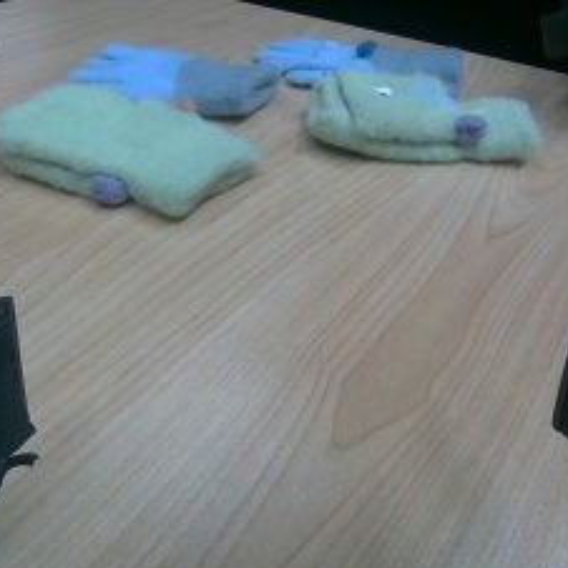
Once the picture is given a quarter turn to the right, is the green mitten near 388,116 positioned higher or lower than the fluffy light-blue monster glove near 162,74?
lower
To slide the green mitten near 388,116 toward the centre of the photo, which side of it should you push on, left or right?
right
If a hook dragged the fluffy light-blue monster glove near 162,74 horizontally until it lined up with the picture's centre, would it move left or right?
right
